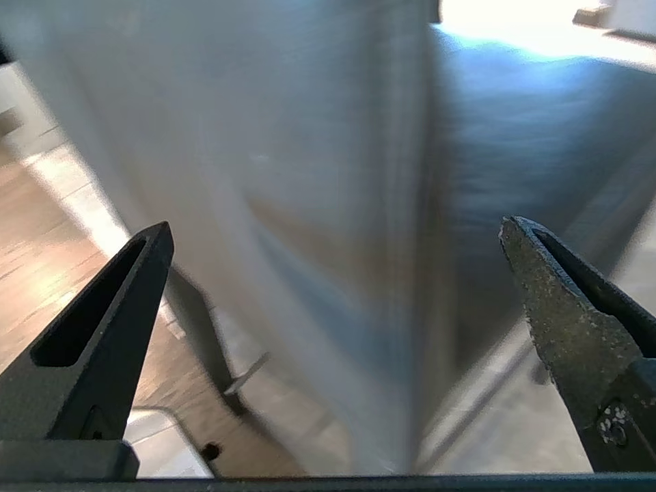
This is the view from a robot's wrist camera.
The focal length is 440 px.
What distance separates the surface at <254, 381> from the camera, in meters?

0.837m.

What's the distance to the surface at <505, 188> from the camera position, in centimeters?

31.3cm.

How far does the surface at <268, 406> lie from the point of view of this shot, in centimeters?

80.3cm.

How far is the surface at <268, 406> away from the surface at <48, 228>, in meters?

0.882m.

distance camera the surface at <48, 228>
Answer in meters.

1.218m.

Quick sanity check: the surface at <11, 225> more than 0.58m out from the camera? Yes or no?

Yes.

